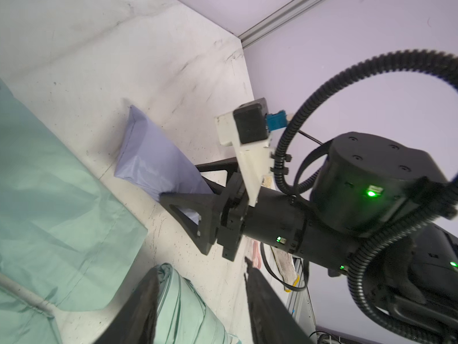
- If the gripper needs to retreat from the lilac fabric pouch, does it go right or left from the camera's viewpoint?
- right
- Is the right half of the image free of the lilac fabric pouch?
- yes
